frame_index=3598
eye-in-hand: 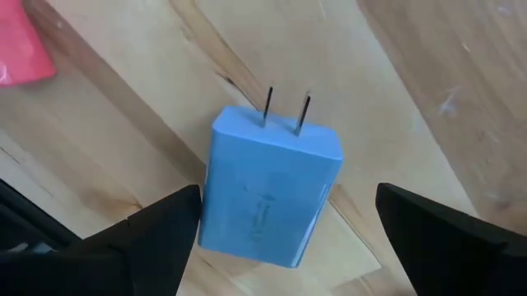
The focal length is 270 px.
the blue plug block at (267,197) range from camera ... 3.7 in
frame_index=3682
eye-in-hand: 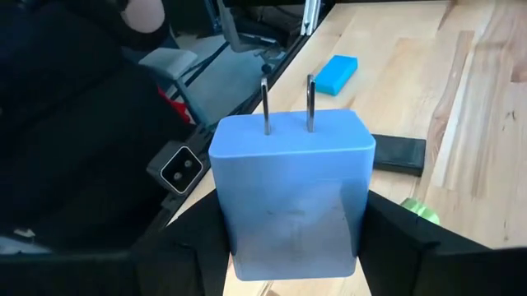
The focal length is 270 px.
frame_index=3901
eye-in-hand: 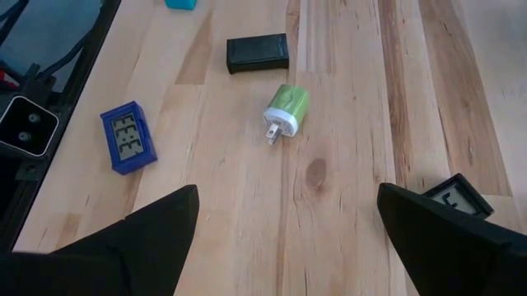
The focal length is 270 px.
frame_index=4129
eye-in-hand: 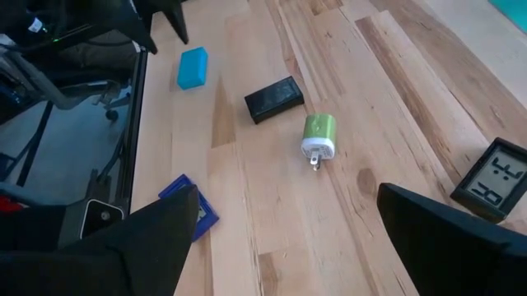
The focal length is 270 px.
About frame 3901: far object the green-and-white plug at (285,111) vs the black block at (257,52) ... the black block
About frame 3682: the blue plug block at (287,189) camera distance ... 3.1 in
